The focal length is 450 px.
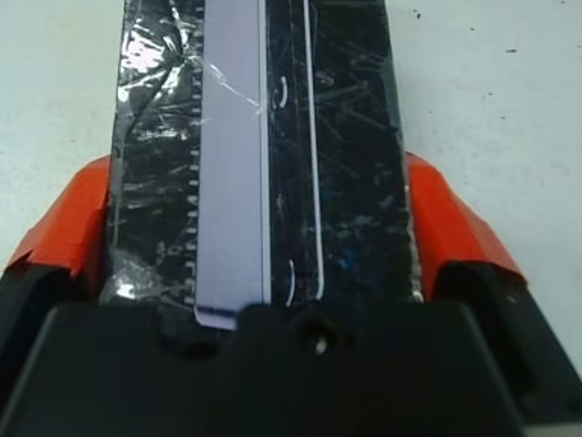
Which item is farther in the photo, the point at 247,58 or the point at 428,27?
the point at 428,27

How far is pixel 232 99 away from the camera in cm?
10.1

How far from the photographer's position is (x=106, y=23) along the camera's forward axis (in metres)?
0.153

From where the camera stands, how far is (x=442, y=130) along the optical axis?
14.8cm

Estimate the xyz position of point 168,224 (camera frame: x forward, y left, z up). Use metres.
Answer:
(0.092, 0.025, -0.001)

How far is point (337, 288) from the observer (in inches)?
3.58

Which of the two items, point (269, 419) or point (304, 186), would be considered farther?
point (304, 186)

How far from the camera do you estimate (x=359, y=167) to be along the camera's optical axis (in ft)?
0.325

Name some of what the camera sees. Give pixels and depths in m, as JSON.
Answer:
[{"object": "lid", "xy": [256, 80], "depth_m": 0.103}]

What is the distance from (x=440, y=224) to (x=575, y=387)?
0.037m

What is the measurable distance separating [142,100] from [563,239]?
0.120 metres

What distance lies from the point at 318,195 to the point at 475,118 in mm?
83

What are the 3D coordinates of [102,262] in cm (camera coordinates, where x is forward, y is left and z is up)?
(8.9, 3.8, -0.9)

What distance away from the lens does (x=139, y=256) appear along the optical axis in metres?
0.090

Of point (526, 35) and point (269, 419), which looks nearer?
point (269, 419)

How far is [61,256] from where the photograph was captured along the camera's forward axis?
8.0 centimetres

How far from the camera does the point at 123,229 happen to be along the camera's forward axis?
91mm

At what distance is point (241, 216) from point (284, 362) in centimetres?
4.3
